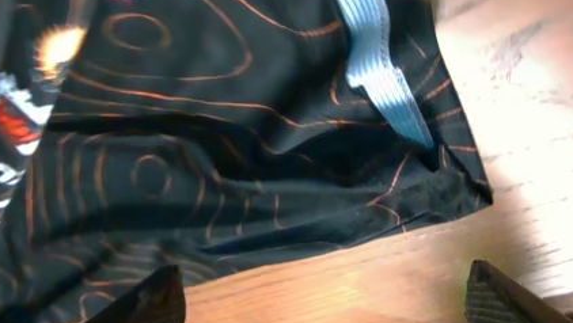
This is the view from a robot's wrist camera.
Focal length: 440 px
<question>I'd like to know which is nearer the camera: the surface at (27, 304) or the surface at (459, 84).</question>
<answer>The surface at (459, 84).</answer>
<question>I'd like to know the distance between the surface at (280, 164) and the surface at (455, 72). A rough figure will do. Write numbers in words.</question>
<answer>Four inches.</answer>
<question>4 inches — is the surface at (507, 27) closer than that to the camera? Reply YES or NO.</question>
<answer>NO.</answer>
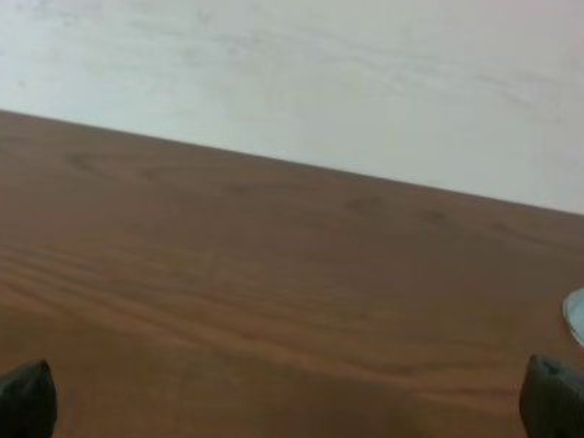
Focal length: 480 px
<question>I'd like to know the distance between the surface at (559, 19) and the surface at (387, 352). A rough figure will do. Write numbers in words.</question>
<answer>Sixteen inches.</answer>
<question>11 inches — is the surface at (559, 19) closer than that to the camera? Reply YES or NO.</question>
<answer>NO.</answer>
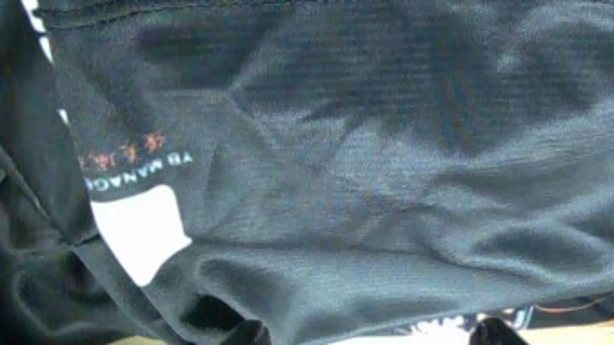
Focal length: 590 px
<question>I'd like to know the distance between the surface at (11, 329) and the surface at (191, 177). A rough figure will do. Write numbers in words.</question>
<answer>Four inches.</answer>
<question>5 inches — is the surface at (255, 198) closer than that to the camera? Reply YES or NO.</question>
<answer>NO.</answer>
